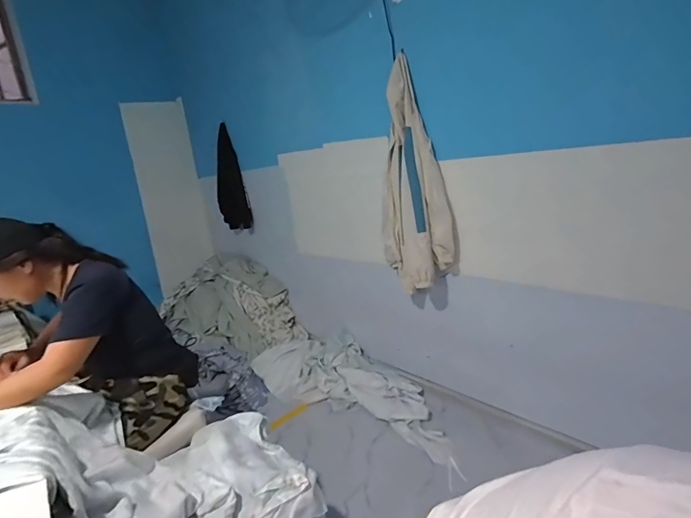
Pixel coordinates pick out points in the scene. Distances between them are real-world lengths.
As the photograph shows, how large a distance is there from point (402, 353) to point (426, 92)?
1.384m

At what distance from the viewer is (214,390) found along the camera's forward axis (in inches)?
94.31

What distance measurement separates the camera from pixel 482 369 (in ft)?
5.674

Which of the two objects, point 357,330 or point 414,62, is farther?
point 357,330

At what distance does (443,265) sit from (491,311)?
0.284 meters

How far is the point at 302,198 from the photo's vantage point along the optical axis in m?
2.476

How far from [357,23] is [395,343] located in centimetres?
165.6

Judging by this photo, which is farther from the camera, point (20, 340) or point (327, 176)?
point (327, 176)

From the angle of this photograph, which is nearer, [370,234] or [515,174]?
[515,174]

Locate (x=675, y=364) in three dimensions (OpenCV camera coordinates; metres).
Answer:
(1.094, 0.349, 1.204)

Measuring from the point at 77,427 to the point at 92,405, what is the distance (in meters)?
0.091

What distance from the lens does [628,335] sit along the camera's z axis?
1277mm

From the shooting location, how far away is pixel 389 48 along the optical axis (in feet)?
5.272

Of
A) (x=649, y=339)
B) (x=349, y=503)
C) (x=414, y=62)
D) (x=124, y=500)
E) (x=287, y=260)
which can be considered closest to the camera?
(x=124, y=500)

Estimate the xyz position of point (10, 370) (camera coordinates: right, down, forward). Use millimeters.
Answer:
(-996, 328, 1216)

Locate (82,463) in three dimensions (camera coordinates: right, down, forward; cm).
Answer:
(-65.5, 51.0, 102.5)

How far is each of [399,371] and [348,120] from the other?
1415 millimetres

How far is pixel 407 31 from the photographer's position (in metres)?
1.604

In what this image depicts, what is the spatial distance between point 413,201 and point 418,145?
233mm

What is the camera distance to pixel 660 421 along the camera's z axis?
50.66 inches

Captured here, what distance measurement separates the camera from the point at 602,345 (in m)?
1.354

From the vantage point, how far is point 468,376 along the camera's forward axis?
1.793m

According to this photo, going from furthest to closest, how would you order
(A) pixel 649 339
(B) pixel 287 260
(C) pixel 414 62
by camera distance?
(B) pixel 287 260 > (C) pixel 414 62 > (A) pixel 649 339
